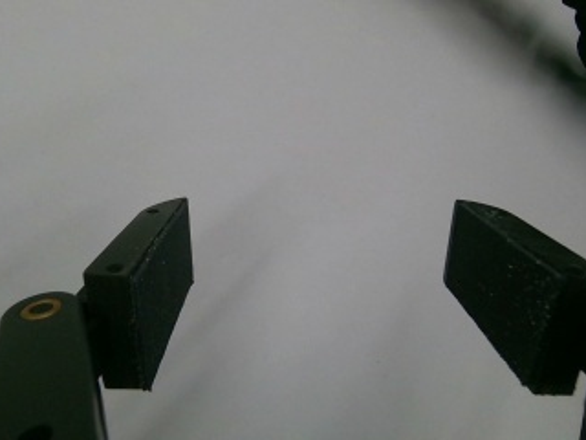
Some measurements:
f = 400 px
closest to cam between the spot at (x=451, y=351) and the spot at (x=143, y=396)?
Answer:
The spot at (x=143, y=396).
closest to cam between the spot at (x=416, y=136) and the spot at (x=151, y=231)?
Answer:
The spot at (x=151, y=231).
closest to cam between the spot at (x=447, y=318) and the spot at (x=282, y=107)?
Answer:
The spot at (x=447, y=318).
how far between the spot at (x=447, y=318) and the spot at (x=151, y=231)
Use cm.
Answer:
14.9 cm.
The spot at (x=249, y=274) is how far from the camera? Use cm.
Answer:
16.3 cm.
